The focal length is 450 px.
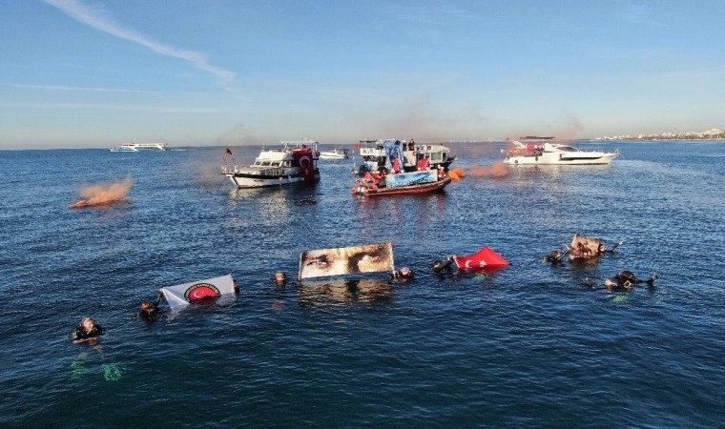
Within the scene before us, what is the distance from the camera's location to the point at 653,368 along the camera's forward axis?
26.0 meters

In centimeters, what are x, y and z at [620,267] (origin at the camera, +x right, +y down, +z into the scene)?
(2561, 525, 4494)

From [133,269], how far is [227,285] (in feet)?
47.6

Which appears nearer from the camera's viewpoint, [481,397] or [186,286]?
[481,397]

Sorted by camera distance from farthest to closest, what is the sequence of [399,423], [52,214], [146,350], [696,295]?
1. [52,214]
2. [696,295]
3. [146,350]
4. [399,423]

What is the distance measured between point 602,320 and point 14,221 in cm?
8341

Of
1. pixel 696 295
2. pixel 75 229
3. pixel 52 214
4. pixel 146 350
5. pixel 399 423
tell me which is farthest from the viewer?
pixel 52 214

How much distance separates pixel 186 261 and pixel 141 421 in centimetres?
2910

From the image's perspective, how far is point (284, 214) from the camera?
77375 mm

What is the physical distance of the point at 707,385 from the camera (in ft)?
79.6

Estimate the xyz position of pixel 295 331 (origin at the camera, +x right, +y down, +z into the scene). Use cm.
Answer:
(-474, 823, 3189)

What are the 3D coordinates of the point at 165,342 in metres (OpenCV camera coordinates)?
(-13.32, 8.67, 30.61)

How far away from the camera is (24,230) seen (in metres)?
66.2

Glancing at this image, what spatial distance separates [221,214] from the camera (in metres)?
77.2

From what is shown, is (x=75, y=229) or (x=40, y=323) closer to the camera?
(x=40, y=323)

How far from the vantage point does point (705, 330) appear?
30.7 metres

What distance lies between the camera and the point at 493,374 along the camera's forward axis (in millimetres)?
25734

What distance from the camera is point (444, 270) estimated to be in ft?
146

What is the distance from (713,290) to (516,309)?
1789 centimetres

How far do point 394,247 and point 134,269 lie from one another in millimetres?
28633

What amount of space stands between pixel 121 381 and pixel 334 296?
17.2 m

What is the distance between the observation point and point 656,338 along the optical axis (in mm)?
29625
